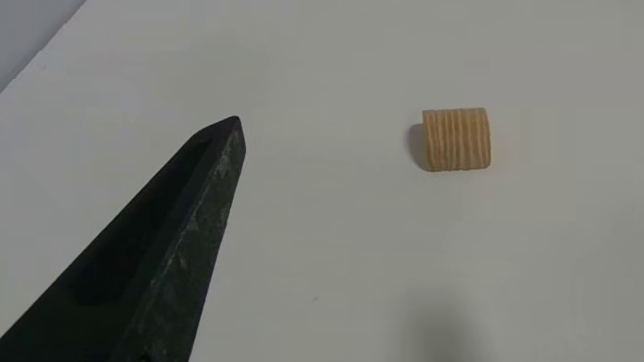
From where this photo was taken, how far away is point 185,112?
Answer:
Depth: 13.1 in.
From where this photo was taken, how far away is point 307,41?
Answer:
Depth: 14.6 in.
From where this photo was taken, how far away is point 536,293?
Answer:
Depth: 8.5 in.
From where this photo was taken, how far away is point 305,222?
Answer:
Depth: 10.2 in.
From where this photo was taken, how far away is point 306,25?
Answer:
Depth: 15.1 in.
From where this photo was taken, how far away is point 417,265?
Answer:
Depth: 9.2 in.
